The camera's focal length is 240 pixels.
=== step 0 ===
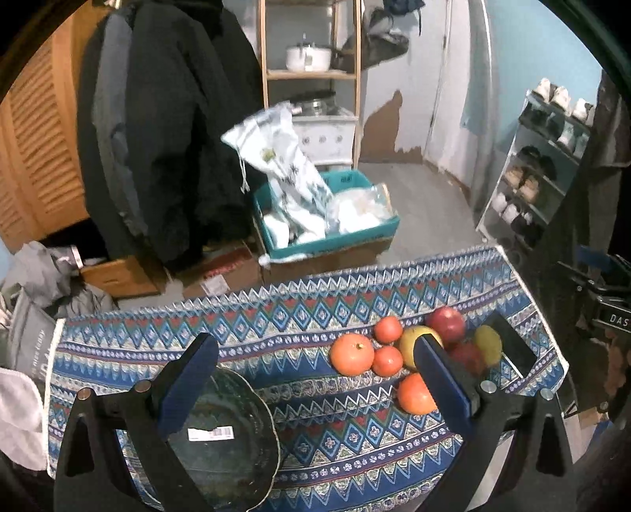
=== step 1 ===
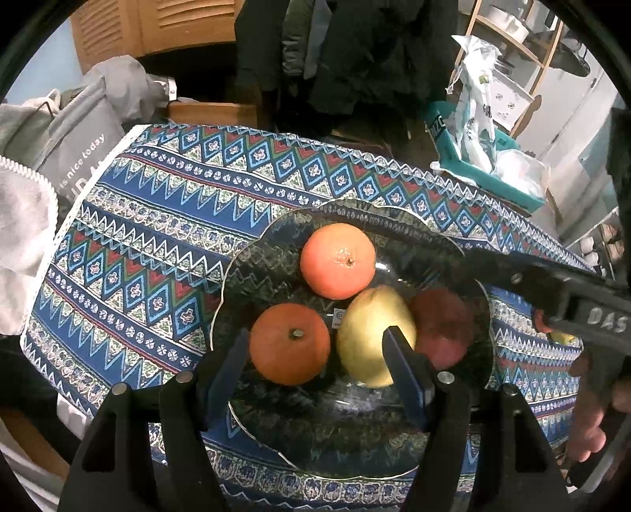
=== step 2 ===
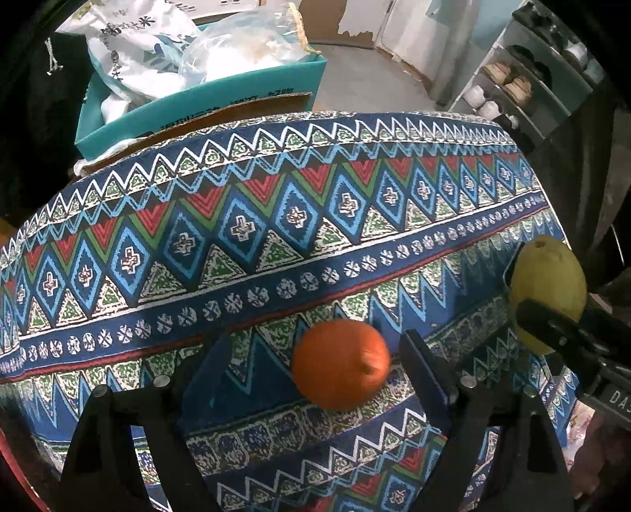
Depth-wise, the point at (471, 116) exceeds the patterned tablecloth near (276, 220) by 62 millimeters.
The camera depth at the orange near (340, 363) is 98 millimeters.
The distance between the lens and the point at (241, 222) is 140 millimeters.
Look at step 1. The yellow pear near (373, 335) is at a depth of 161 millimeters.
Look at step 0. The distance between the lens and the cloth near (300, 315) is 392 millimeters.
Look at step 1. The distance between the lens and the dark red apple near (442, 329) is 165 millimeters.
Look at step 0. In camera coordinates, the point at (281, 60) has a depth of 670 millimeters.
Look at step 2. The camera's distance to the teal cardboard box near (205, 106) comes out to 227 millimeters.
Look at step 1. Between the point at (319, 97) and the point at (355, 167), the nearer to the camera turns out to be the point at (355, 167).
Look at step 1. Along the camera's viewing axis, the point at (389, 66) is 388 millimeters out.
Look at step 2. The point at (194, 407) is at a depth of 69 millimeters.
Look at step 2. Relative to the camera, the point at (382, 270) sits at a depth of 157 millimeters.
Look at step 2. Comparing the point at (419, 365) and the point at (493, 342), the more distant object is the point at (493, 342).
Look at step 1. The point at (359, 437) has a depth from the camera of 174 millimeters.
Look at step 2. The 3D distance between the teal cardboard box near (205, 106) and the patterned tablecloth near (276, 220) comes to 216 millimeters.
